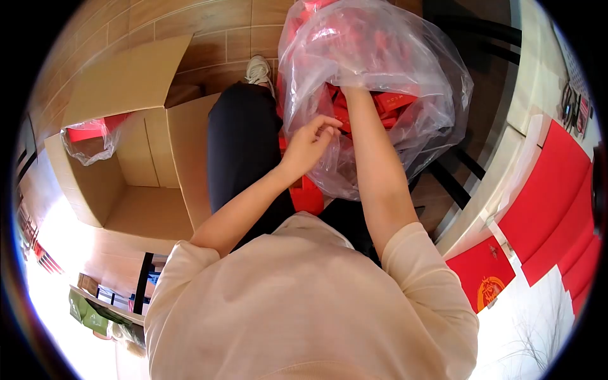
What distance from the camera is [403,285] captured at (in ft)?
0.638

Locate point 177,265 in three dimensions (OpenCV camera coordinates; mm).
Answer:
(-180, 101, 206)

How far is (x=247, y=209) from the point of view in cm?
29.8

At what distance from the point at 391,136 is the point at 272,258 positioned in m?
0.380

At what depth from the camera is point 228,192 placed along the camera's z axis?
1.029 feet

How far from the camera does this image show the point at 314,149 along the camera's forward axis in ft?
0.995

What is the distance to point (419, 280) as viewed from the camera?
18.2 cm

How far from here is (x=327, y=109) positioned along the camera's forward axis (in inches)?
17.07

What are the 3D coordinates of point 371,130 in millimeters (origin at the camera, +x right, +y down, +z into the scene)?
(102, -102, 306)

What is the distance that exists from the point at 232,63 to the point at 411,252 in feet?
2.680

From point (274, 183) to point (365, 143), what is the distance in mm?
163

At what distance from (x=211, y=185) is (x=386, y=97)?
49.6cm

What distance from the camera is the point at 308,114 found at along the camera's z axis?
1.191ft

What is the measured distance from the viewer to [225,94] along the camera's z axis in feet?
0.891

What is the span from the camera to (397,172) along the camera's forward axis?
275 millimetres

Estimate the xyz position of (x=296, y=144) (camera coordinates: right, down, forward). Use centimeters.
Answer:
(-2.3, -7.4, 30.3)
